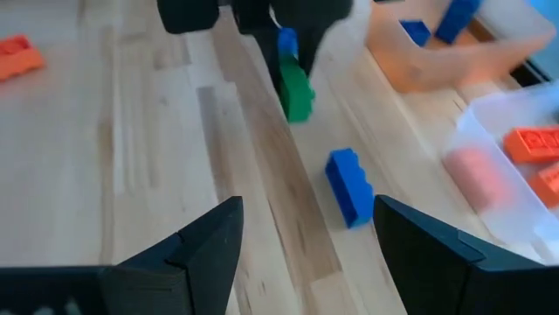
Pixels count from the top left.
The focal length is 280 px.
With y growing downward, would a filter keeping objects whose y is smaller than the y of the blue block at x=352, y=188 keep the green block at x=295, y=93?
yes
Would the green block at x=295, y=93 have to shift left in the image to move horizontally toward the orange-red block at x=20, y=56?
yes
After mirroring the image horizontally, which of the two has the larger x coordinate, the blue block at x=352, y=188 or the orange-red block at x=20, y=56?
the orange-red block
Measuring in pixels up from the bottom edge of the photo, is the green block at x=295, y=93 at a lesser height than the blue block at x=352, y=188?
no
